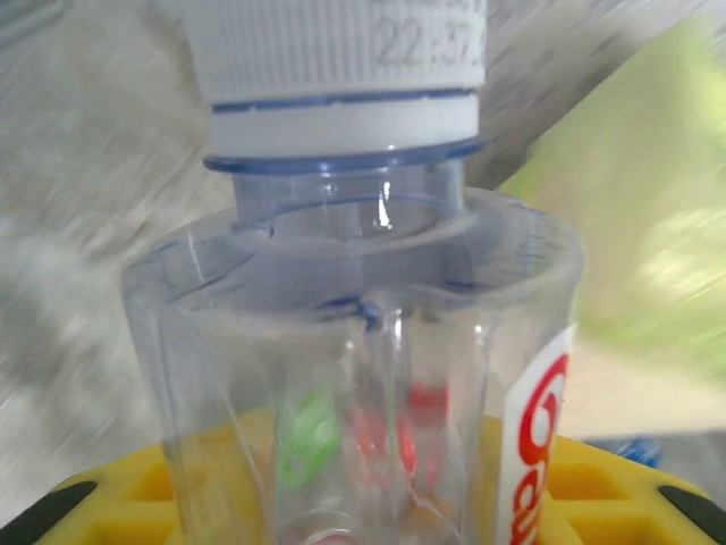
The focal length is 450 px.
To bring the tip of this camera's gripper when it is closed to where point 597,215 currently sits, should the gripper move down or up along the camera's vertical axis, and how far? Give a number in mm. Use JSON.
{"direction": "up", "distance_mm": 64}

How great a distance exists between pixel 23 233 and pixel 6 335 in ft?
0.25

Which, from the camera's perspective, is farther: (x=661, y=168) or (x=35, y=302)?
(x=35, y=302)

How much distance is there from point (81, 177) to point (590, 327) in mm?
380

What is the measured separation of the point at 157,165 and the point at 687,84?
38.7 cm

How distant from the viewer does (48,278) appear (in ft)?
1.02

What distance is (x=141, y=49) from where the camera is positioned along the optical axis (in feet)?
1.43

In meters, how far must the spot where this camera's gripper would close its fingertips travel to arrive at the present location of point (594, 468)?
0.04

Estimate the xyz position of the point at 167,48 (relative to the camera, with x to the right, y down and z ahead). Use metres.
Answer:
(-0.207, -0.231, 0.452)

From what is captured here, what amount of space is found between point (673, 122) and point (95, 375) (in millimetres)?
373

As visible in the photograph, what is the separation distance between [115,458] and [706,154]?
0.37 meters

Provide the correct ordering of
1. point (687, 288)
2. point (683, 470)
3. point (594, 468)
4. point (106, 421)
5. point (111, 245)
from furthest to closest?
point (683, 470) > point (111, 245) > point (106, 421) > point (687, 288) > point (594, 468)

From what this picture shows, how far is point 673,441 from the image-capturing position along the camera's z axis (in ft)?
2.09

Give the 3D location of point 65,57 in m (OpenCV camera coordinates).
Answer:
(-0.268, -0.190, 0.388)

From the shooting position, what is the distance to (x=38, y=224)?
0.32 meters

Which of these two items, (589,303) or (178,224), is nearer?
(589,303)

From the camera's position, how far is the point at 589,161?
0.770 feet

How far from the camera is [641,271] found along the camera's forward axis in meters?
0.20

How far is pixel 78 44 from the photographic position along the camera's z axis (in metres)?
0.40

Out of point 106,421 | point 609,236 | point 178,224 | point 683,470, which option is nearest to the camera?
point 609,236

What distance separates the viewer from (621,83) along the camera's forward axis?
24.8 centimetres

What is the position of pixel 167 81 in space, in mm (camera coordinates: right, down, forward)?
(-198, -189, 435)

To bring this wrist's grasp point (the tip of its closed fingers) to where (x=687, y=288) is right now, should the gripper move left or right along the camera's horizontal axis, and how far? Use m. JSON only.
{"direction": "right", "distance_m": 0.136}

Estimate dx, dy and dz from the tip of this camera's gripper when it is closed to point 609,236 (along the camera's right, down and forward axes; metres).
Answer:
(0.116, -0.053, 0.123)

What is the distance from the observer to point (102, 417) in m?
0.29

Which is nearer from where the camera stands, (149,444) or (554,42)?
(149,444)

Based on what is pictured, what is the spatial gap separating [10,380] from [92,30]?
329mm
